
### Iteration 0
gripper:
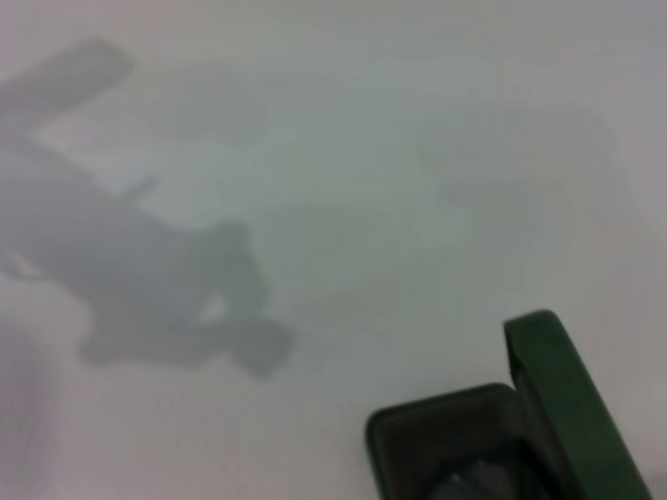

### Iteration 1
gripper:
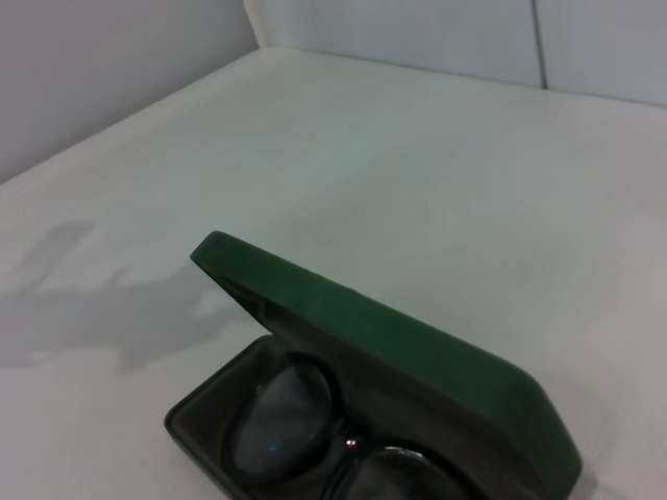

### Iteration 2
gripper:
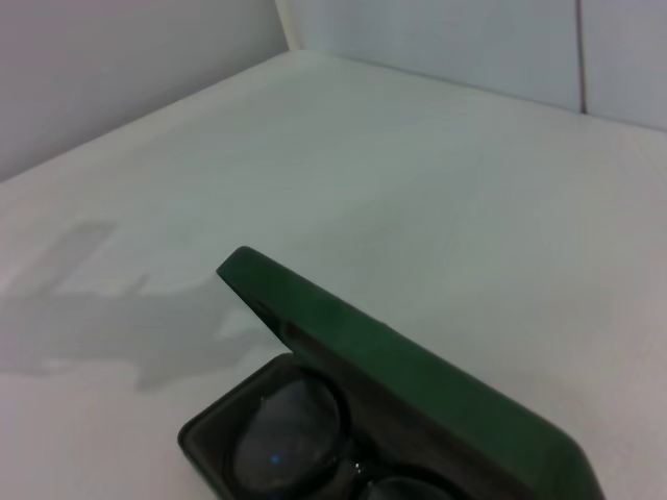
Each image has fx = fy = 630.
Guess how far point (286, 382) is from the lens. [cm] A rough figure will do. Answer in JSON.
{"answer_cm": 30}
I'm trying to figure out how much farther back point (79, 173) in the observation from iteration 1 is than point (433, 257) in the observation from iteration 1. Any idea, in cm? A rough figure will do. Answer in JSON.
{"answer_cm": 26}
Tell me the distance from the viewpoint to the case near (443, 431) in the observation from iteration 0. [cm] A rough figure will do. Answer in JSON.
{"answer_cm": 25}
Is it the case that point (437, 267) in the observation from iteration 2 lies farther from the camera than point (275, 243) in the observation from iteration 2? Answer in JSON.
{"answer": false}
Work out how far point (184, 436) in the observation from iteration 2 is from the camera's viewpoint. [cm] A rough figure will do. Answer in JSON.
{"answer_cm": 29}
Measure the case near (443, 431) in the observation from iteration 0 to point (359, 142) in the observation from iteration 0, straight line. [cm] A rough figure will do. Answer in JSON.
{"answer_cm": 17}
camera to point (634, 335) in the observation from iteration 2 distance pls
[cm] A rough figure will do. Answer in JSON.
{"answer_cm": 29}
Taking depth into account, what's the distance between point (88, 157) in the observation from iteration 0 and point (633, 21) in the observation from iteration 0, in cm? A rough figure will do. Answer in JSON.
{"answer_cm": 35}
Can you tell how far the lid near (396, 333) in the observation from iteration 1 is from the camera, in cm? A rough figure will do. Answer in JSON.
{"answer_cm": 19}
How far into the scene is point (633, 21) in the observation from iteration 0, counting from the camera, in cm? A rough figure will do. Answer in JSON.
{"answer_cm": 42}
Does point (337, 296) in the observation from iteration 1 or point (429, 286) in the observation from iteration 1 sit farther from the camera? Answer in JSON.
{"answer": "point (429, 286) in the observation from iteration 1"}
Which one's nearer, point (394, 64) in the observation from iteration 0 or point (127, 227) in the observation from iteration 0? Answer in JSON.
{"answer": "point (127, 227) in the observation from iteration 0"}
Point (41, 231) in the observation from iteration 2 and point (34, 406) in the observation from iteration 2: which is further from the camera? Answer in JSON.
{"answer": "point (41, 231) in the observation from iteration 2"}
